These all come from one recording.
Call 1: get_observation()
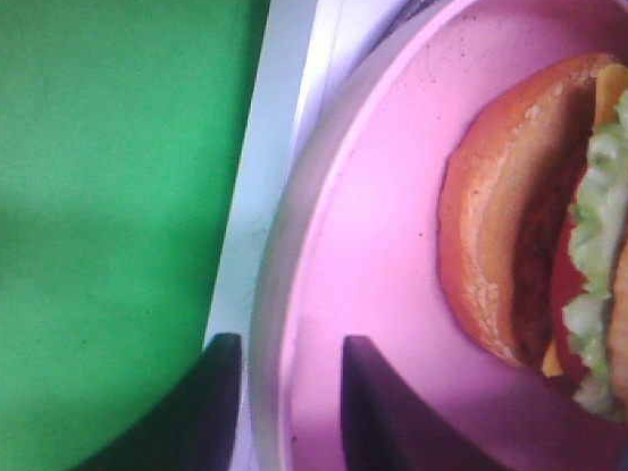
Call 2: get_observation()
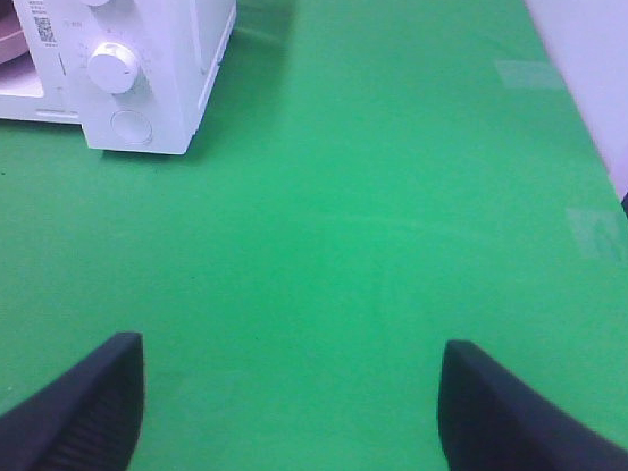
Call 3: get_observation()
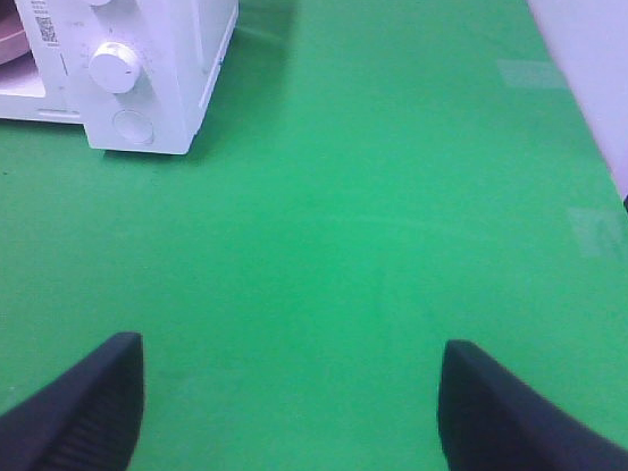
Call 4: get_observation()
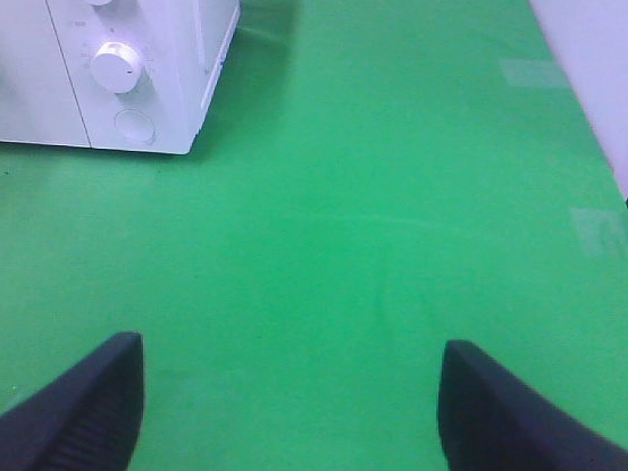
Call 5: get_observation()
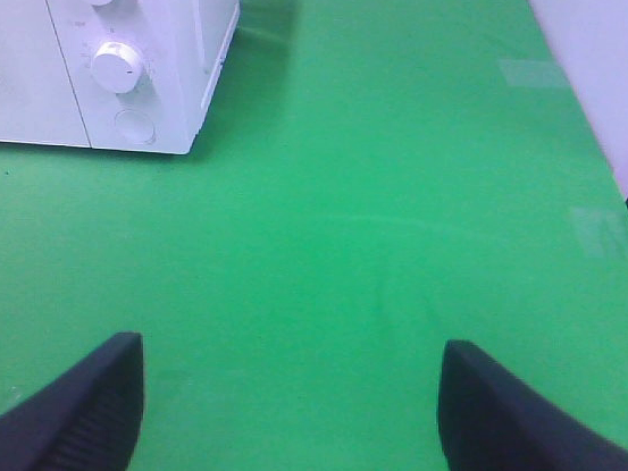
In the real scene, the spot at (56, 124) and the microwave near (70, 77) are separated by 57 millimetres, point to point.
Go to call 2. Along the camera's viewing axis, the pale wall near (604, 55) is 596 millimetres out.
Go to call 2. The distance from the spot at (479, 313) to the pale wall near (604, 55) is 338 millimetres.
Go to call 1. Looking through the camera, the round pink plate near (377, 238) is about 184 millimetres away.
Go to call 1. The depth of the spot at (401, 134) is 181 millimetres.
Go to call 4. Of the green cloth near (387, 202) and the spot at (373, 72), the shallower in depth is the green cloth near (387, 202).
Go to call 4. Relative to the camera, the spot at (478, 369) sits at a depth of 103 millimetres.
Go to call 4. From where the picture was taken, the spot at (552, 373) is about 407 millimetres away.
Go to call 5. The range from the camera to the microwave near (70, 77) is 466 millimetres.
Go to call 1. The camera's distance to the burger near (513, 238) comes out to 185 millimetres.
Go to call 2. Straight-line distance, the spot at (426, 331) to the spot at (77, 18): 352 millimetres.
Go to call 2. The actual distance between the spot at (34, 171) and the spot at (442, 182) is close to 380 millimetres.
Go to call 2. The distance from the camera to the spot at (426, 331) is 427 millimetres.
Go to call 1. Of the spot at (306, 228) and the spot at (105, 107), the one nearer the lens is the spot at (306, 228).
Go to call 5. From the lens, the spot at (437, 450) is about 367 millimetres away.
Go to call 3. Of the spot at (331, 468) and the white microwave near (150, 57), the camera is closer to the spot at (331, 468).
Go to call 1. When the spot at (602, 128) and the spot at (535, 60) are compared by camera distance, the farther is the spot at (535, 60).
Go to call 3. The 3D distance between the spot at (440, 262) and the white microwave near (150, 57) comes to 287 millimetres.
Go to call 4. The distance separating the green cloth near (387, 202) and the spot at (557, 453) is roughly 444 millimetres.
